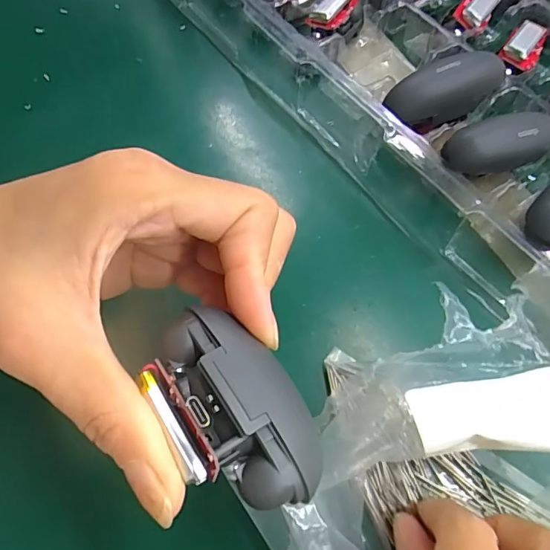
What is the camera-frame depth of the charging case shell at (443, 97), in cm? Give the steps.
Edge pixels: (393, 114), (502, 60)
Physical size across the view ~ 6.3 cm
Size in the image = sqrt((502 - 393)**2 + (114 - 60)**2) = 122 px
Focal length ~ 470 px
Distance = focal length * physical size / size in the image = 470 * 6.3 / 122 = 24.3 cm
